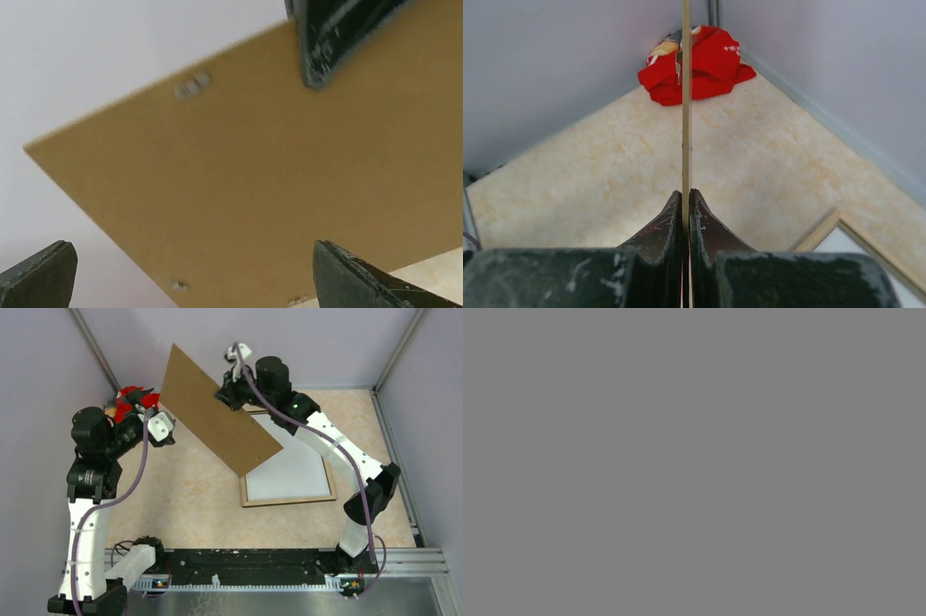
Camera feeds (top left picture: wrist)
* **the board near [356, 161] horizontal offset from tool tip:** Right: 11.3 centimeters
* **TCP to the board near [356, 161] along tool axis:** 12.5 centimeters
